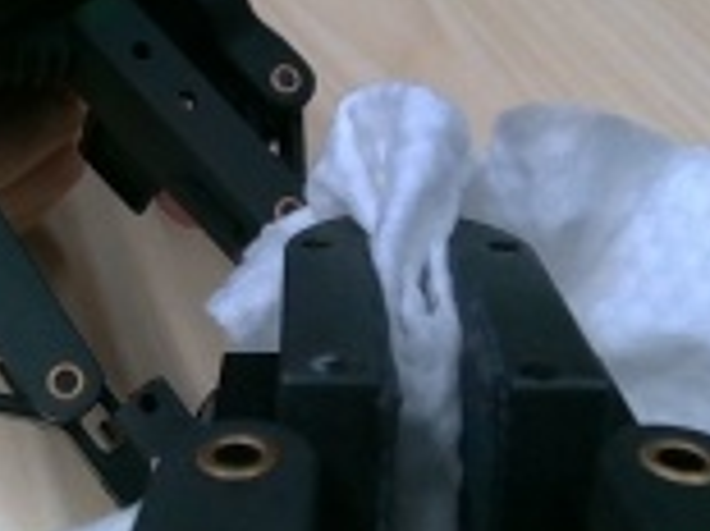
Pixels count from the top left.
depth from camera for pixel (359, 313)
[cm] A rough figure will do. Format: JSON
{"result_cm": 8}
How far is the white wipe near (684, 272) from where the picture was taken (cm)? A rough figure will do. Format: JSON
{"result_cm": 10}
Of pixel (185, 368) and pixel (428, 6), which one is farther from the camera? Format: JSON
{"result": "pixel (428, 6)"}
